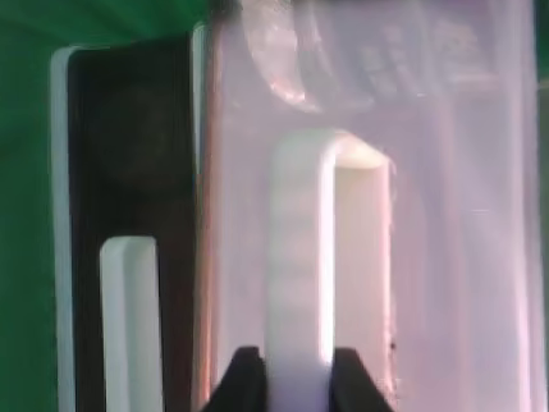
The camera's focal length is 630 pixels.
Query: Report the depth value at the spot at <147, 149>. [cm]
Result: About 33.4 cm.
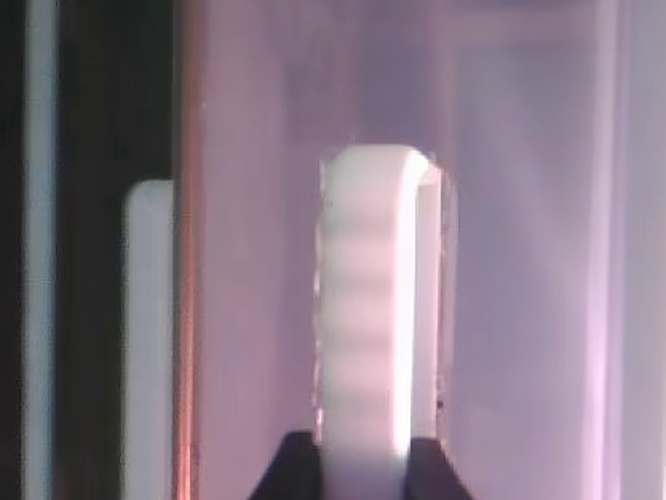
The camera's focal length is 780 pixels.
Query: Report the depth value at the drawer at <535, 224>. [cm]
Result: About 21.5 cm.
